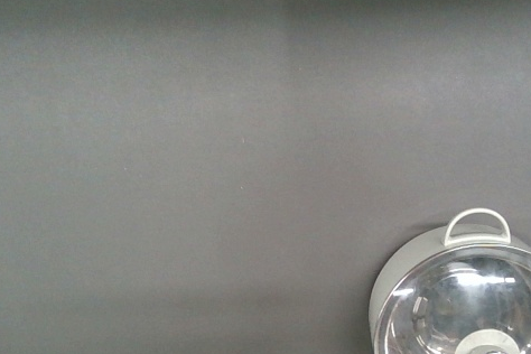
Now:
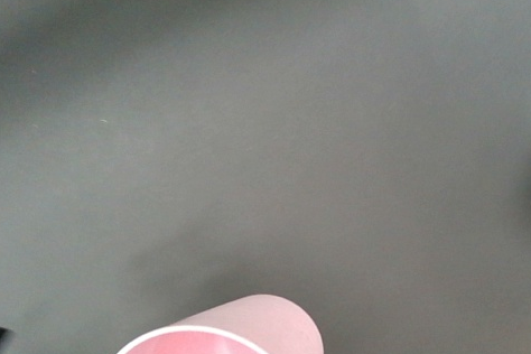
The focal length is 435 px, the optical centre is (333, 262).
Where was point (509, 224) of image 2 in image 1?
[312, 340]
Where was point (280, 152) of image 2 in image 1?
[121, 189]
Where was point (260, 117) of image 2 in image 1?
[113, 148]
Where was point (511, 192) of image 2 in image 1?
[322, 311]
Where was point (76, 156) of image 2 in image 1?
out of view
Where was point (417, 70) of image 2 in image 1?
[270, 168]
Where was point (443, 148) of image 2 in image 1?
[272, 247]
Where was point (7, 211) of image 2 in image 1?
out of view
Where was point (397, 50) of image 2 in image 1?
[258, 144]
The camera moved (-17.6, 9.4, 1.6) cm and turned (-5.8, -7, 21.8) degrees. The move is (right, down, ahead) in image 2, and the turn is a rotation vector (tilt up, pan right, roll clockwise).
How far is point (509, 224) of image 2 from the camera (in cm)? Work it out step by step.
Same point in image 1: (312, 340)
Lens distortion: small
Without the rotation = (312, 340) rotated by (5.8, 7, -21.8) degrees = (386, 289)
Disparity in x = 386 - 509 = -123 px
Pixels from centre = 386 - 333 = 53 px
Depth = (focal length · move right - pixels from centre · move ahead) / disparity = (435 · (-17.6) - 53 · 1.6) / (-123) = (-7656 - 84.8) / (-123) = -7740.8 / (-123) = 62.9 cm
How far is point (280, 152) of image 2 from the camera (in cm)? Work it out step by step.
Same point in image 1: (121, 189)
Lens distortion: small
Without the rotation = (121, 189) rotated by (5.8, 7, -21.8) degrees = (161, 221)
Disparity in x = 161 - 280 = -119 px
Pixels from centre = 161 - 333 = -172 px
Depth = (focal length · move right - pixels from centre · move ahead) / disparity = (435 · (-17.6) - (-172) · 1.6) / (-119) = (-7656 - (-275.2)) / (-119) = -7380.8 / (-119) = 62.0 cm
